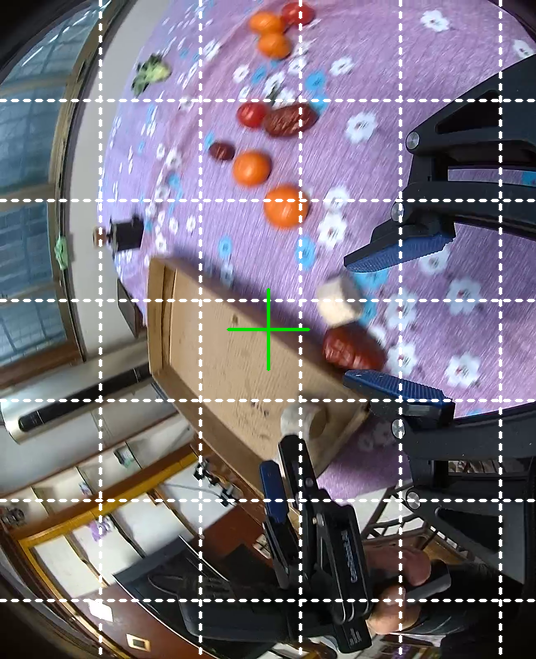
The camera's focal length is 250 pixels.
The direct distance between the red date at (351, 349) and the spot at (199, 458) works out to 203.6 centimetres.
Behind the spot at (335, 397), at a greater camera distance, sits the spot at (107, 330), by 143.8 centimetres.
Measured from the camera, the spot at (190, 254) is 29.8 centimetres away.
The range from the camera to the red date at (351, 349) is 16.7 centimetres.
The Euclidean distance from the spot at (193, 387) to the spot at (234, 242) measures 23.6 centimetres.
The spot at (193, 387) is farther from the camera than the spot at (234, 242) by 12.4 centimetres.
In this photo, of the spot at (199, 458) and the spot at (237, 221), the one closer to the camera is the spot at (237, 221).
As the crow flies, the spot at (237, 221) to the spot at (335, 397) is 18.6 centimetres.
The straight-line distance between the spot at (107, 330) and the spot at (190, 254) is 185.6 centimetres.
